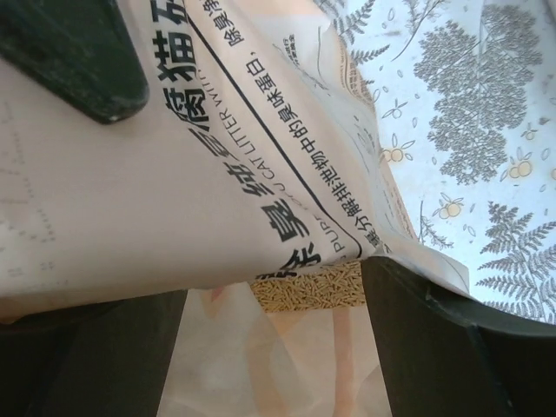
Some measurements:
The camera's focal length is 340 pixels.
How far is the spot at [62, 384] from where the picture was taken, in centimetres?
6.4
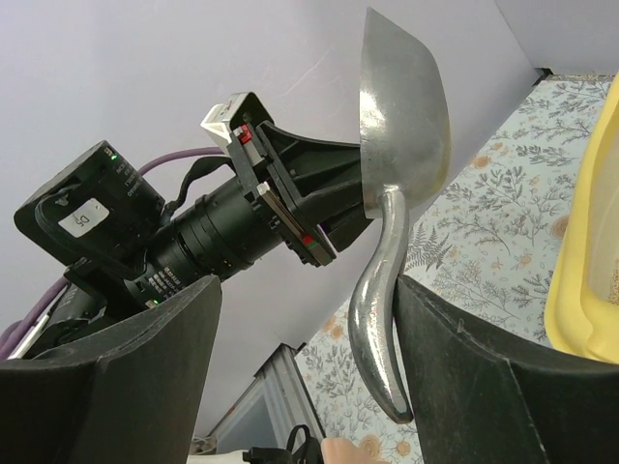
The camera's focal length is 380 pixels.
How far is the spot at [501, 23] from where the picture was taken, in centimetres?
68.0
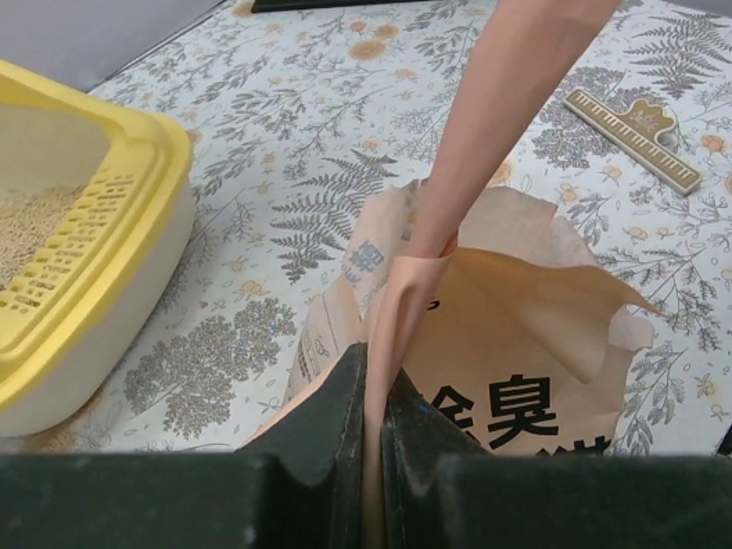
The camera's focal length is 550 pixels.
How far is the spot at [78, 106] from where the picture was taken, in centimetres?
41.9
